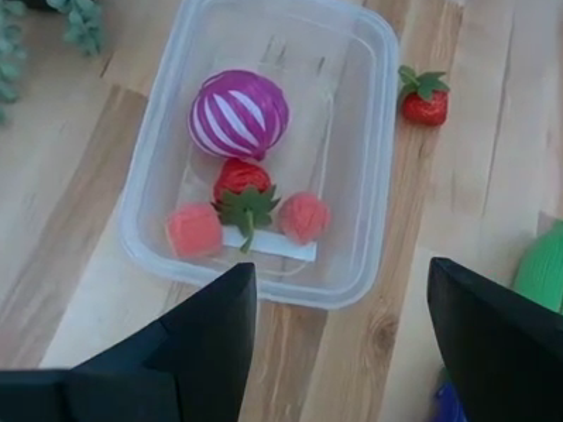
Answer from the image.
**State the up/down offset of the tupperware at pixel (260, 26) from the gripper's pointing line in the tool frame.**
up 2.4 in

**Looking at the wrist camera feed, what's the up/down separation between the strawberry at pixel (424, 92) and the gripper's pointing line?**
up 0.8 in

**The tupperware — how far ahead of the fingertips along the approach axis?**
around 9.1 in

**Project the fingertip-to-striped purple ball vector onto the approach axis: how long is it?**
around 5.1 in

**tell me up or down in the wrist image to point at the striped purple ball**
up

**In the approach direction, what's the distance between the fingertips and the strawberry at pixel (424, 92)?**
around 8.0 in

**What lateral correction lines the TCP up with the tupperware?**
left 1.4 in

